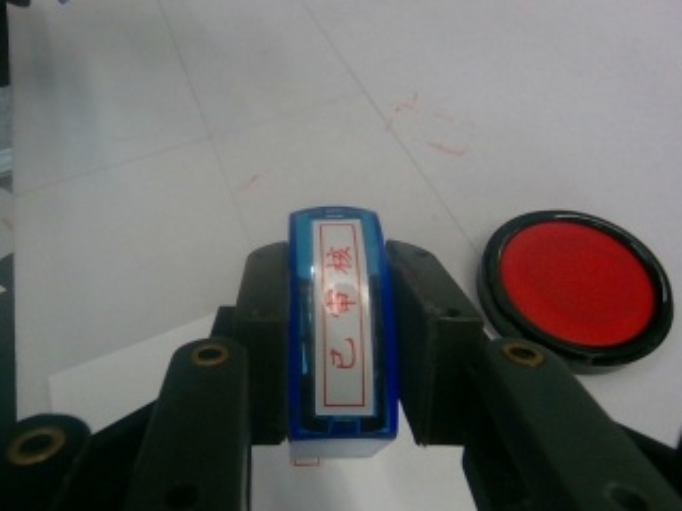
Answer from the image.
Input: Compute the depth of pixel (86, 409) in camera coordinates.
A: 9.9 cm B: 16.8 cm
Output: B
Input: Compute the depth of pixel (369, 90) in camera coordinates.
A: 51.5 cm B: 26.9 cm
Output: B
Input: Compute the depth of pixel (286, 39) in camera coordinates.
A: 8.0 cm B: 15.3 cm C: 29.5 cm
Output: C
Input: Compute the depth of pixel (582, 375) in camera coordinates.
A: 63.4 cm B: 18.2 cm C: 27.5 cm D: 41.8 cm
Output: B
Input: Compute the depth of pixel (156, 84) in camera coordinates.
A: 27.1 cm B: 45.4 cm C: 16.1 cm D: 76.2 cm
Output: A
Input: Compute the depth of pixel (160, 22) in camera coordinates.
A: 15.8 cm B: 8.2 cm C: 30.5 cm
Output: C
